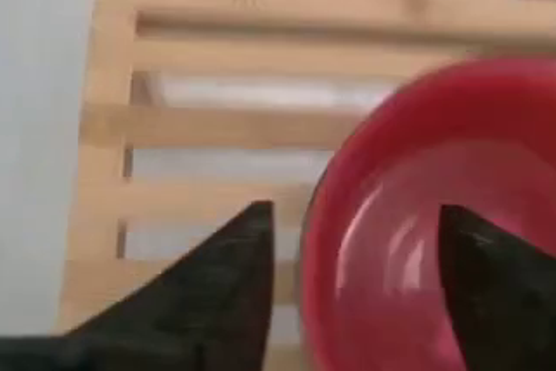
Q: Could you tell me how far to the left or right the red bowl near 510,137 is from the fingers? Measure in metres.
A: 0.052 m to the right.
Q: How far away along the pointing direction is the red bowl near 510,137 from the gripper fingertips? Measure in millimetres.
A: Around 67 mm.
